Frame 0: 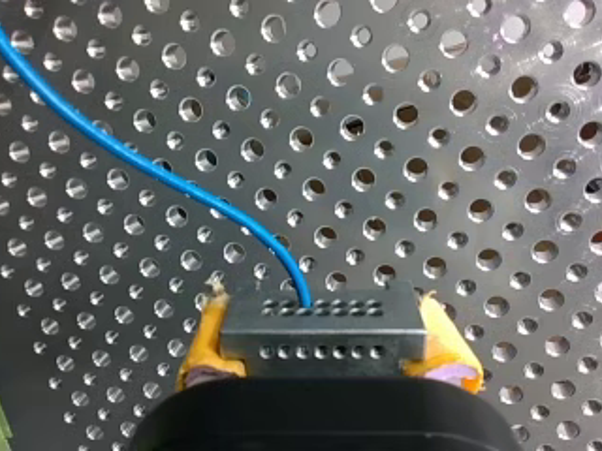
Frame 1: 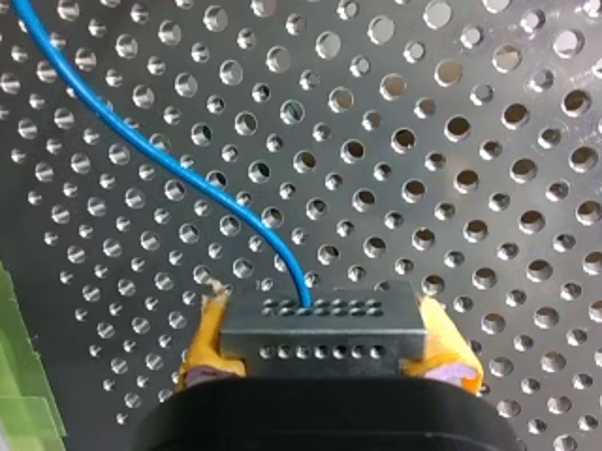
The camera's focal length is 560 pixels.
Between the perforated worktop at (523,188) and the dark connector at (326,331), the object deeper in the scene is the perforated worktop.
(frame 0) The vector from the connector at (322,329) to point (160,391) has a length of 18.5 cm.
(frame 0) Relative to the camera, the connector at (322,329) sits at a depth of 10.9 cm.
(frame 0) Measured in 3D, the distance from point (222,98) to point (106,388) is 15.3 cm.
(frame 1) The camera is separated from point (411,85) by 20.9 cm.
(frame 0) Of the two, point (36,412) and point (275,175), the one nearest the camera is point (275,175).
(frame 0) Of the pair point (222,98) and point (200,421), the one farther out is point (222,98).
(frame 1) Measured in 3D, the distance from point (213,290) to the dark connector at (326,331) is 15.8 cm.
